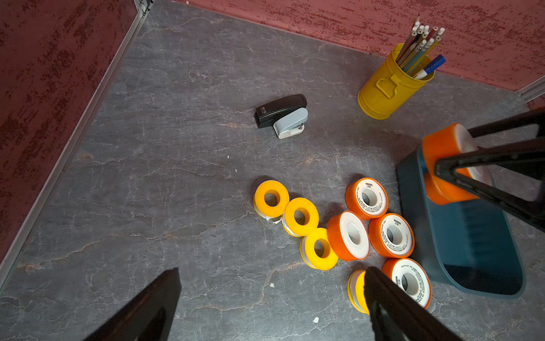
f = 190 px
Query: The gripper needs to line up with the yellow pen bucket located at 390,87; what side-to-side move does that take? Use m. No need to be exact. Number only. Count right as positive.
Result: 0.24
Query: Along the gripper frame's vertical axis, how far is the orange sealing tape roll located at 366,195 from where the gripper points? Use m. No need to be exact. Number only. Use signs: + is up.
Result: -0.13
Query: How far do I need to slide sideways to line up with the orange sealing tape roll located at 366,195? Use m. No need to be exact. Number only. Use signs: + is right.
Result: 0.19
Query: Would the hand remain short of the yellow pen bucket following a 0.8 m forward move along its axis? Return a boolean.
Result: false
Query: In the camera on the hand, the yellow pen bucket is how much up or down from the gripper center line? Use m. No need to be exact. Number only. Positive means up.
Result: 0.05
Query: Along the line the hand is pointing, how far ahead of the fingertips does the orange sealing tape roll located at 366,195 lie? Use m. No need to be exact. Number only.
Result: 0.25
